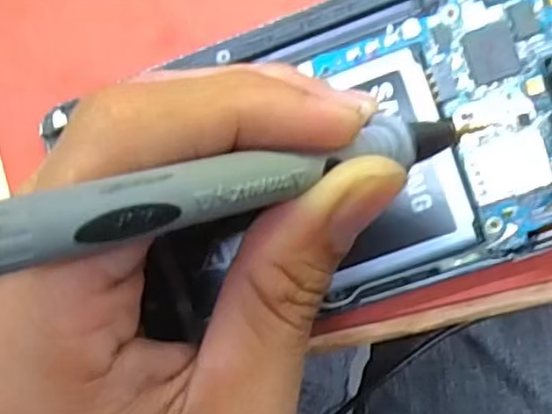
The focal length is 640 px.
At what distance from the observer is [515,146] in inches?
6.50

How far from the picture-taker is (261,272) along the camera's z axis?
0.118 m

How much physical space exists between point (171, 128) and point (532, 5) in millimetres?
109

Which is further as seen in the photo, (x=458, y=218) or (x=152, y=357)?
(x=458, y=218)

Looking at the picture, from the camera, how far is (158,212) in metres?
0.094

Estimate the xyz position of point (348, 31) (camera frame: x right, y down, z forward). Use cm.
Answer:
(1.8, -4.5, 16.9)

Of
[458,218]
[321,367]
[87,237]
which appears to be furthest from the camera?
[321,367]

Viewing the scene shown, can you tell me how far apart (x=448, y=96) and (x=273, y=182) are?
0.075m

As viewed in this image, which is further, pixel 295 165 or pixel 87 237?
pixel 295 165

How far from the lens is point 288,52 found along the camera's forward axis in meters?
0.170

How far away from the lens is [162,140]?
100 millimetres

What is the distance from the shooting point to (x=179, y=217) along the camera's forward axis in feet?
0.317

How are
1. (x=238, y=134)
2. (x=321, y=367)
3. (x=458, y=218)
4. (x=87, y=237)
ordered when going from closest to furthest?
(x=87, y=237) → (x=238, y=134) → (x=458, y=218) → (x=321, y=367)

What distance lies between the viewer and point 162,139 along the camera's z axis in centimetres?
10.0

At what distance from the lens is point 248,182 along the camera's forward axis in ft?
0.345

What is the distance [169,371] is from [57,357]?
0.028m

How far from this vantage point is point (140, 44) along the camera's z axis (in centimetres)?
17.3

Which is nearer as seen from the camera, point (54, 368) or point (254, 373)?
point (54, 368)

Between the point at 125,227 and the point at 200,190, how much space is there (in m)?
0.014

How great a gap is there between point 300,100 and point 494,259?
0.082 metres

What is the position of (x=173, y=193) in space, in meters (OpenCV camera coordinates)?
(-0.016, -0.002, 0.095)

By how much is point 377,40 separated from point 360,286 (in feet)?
0.206

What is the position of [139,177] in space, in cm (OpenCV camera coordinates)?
(-2.0, -0.4, 9.3)
